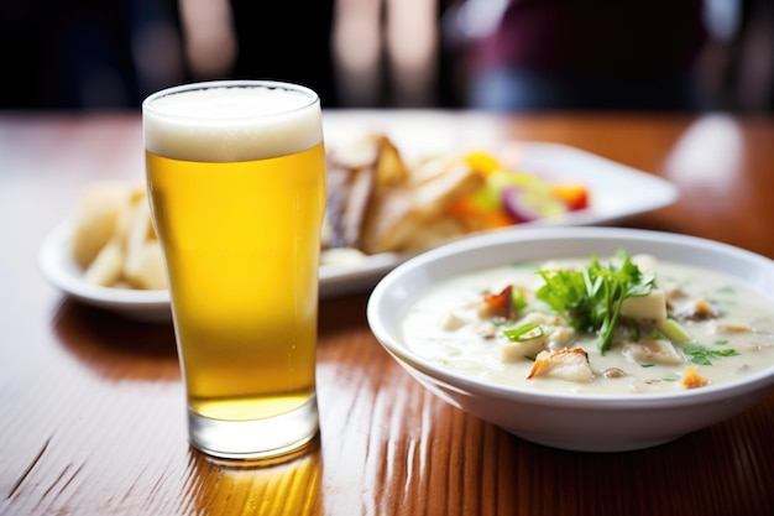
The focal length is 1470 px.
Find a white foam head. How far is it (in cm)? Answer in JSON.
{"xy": [231, 120], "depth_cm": 57.0}
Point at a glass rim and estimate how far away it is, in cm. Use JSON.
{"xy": [229, 84], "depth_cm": 61.9}
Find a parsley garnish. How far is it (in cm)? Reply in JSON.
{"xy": [595, 293], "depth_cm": 61.9}
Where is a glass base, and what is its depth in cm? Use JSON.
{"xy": [255, 433], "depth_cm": 59.2}
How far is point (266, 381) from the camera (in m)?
0.597
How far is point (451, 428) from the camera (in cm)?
61.0
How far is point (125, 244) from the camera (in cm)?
79.9
